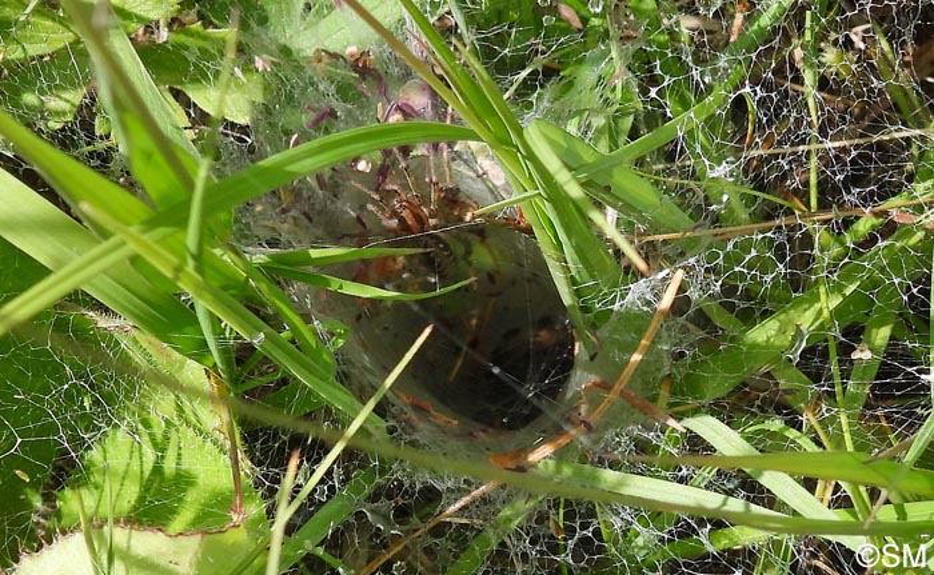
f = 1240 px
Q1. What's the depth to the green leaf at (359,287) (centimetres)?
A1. 20.6 centimeters

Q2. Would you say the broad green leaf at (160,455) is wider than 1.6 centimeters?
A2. yes

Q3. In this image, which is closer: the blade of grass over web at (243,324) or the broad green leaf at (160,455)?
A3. the blade of grass over web

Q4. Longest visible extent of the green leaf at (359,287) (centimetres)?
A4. 3.4 centimeters

